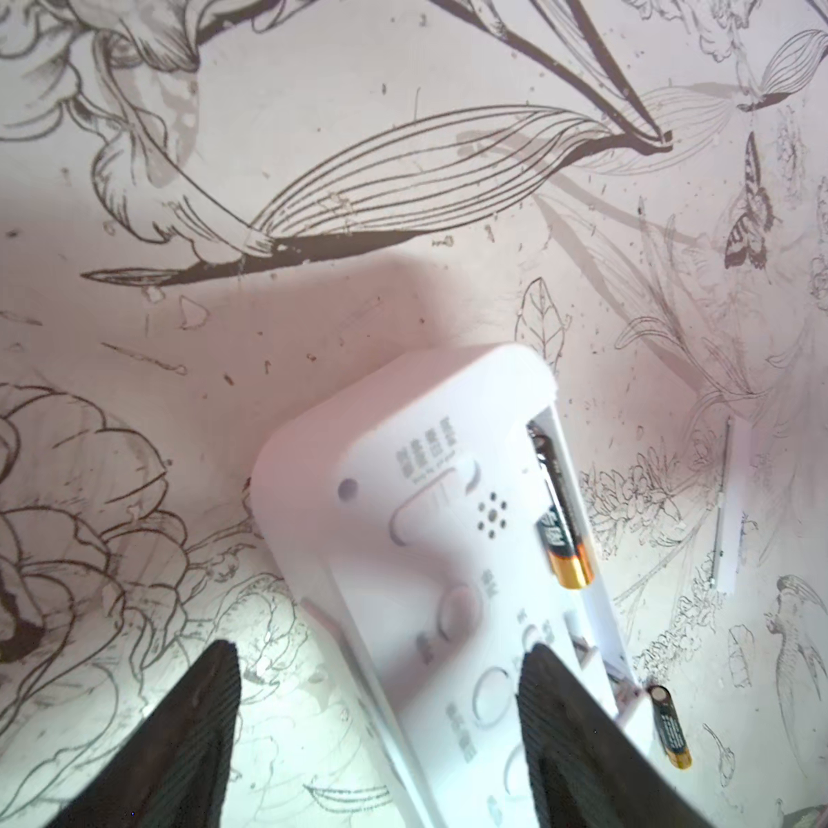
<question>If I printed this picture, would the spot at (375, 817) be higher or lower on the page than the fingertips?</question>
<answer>lower</answer>
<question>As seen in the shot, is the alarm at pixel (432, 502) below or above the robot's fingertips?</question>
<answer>above</answer>
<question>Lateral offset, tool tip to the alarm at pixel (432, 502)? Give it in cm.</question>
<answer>right: 1 centimeter</answer>
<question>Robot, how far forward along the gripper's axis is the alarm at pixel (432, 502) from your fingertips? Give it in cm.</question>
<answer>2 centimeters</answer>
